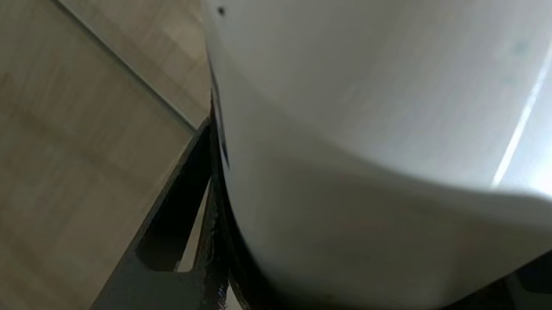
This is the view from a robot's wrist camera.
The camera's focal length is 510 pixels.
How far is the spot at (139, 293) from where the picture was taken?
8 centimetres

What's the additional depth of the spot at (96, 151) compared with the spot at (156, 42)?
11 centimetres

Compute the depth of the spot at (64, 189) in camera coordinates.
85 centimetres

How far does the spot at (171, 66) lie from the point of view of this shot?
68 centimetres

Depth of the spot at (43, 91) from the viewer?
77 centimetres

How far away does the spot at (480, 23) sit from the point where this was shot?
5 centimetres

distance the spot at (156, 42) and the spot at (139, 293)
63 centimetres

